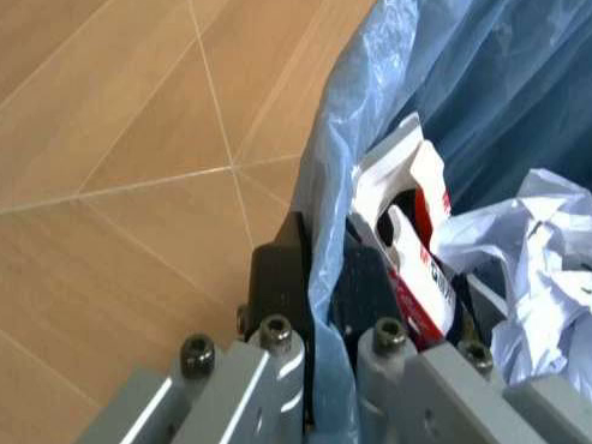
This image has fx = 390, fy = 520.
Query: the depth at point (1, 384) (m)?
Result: 0.387
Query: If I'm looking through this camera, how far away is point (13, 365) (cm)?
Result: 39.7
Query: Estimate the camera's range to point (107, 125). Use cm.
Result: 54.0
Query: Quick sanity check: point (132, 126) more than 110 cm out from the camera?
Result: No.
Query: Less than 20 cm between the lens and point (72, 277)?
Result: No.
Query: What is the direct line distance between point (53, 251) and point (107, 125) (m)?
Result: 0.157
